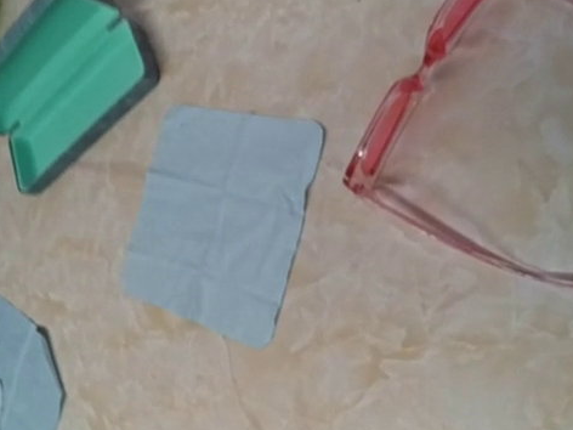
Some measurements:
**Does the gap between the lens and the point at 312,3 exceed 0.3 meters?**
Yep.

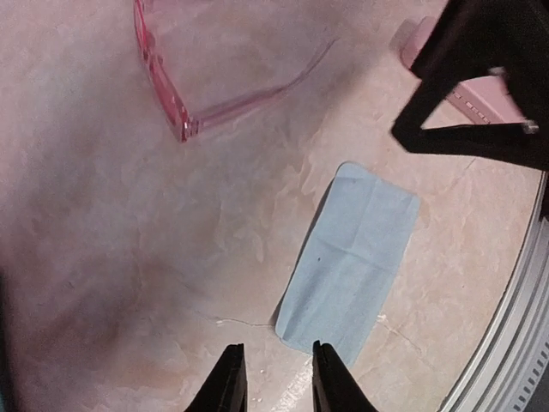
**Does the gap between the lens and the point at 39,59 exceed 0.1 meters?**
Yep.

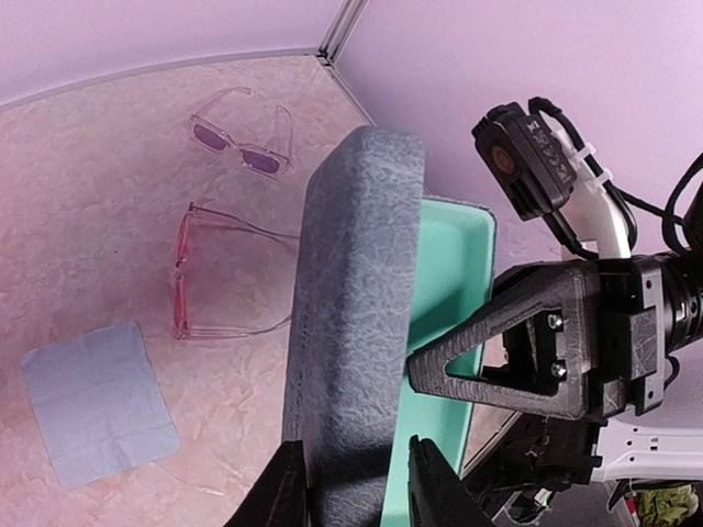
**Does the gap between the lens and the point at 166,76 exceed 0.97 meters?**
Nope.

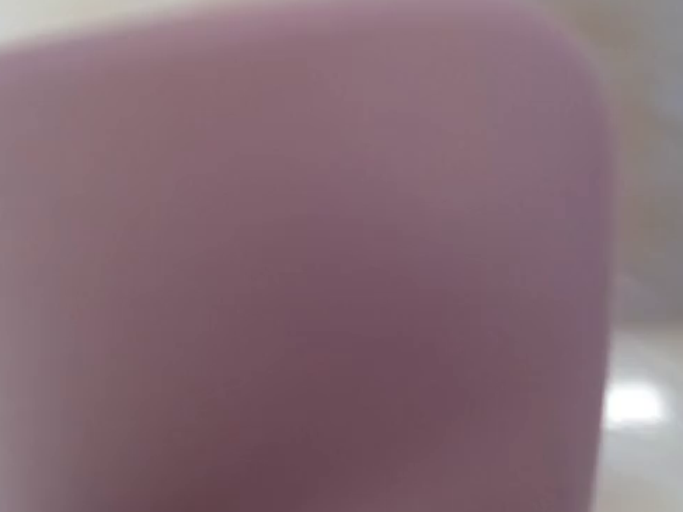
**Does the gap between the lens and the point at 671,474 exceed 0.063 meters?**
Yep.

